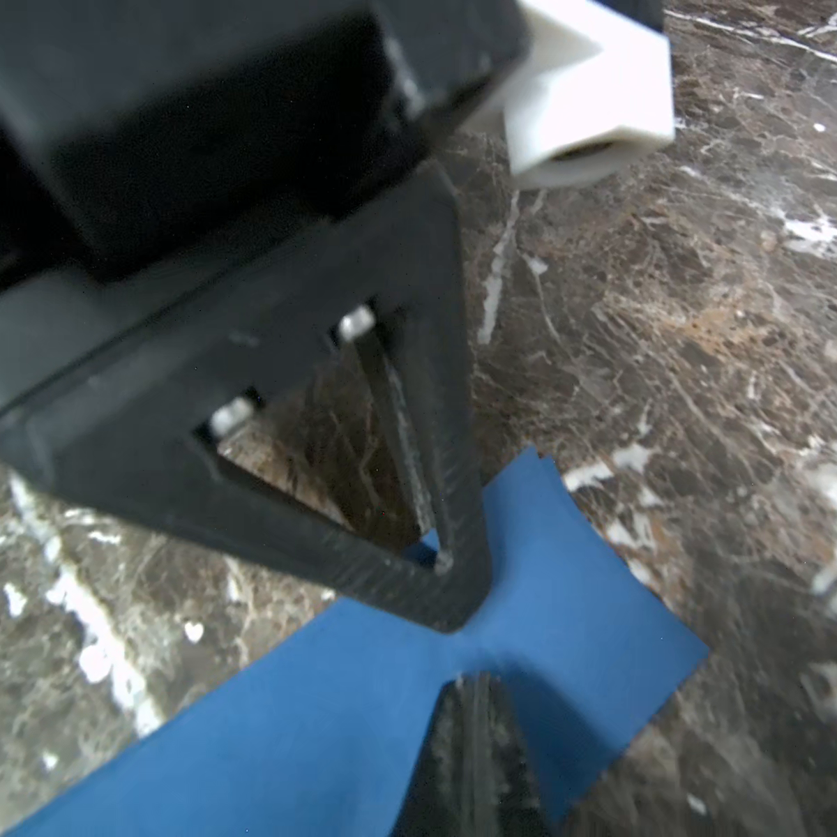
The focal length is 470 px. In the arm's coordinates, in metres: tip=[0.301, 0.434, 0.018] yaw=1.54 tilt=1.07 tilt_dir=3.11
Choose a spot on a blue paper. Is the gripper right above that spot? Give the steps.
Blue paper: at (289, 757)
Going straight down, the gripper lands at: (469, 702)
Gap right in the picture ≈ -0.037 m
Gap up in the picture ≈ -0.009 m
Picture right, in the arm's axes = (cos(yaw), sin(yaw)) = (cos(1.54), sin(1.54)) = (0.031, 1.000)
Picture up, in the arm's axes = (-sin(yaw), cos(yaw)) = (-1.000, 0.031)
Move = gap right * picture right + gap up * picture up = -0.037 * (0.031, 1.000) + (-0.009) * (-1.000, 0.031) = (0.008, -0.037) m
New position = tip + move = (0.301, 0.434) + (0.008, -0.037) = (0.309, 0.397) m
Distance to move = sqrt(0.008^2 + (-0.037)^2) = 0.038 m
Lined up (within 0.02 m)? 0.038 >= 0.02, so no
